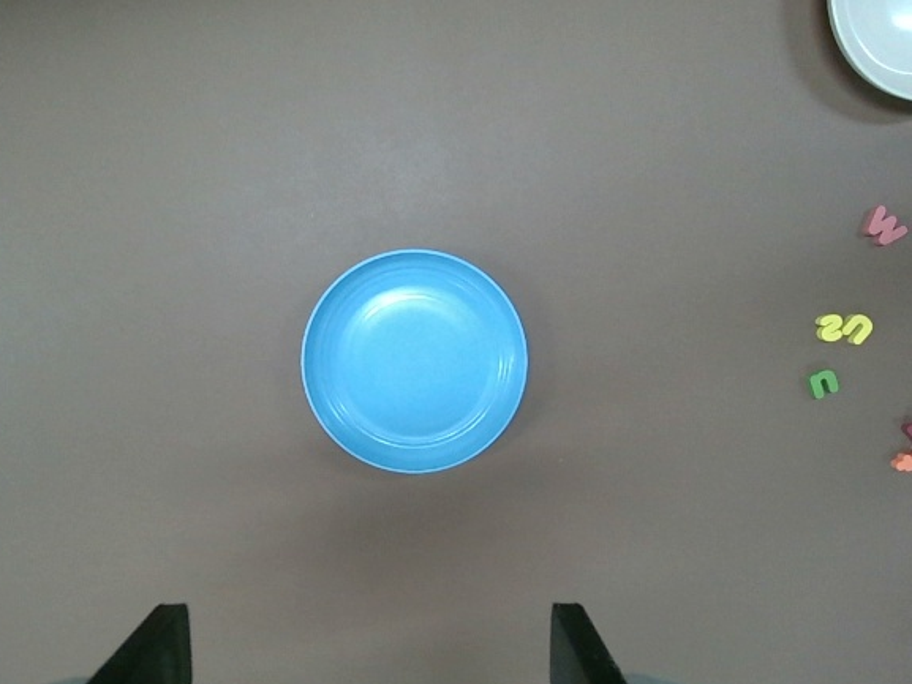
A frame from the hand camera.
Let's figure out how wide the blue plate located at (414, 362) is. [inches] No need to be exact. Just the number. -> 8
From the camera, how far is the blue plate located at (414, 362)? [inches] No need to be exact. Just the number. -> 22
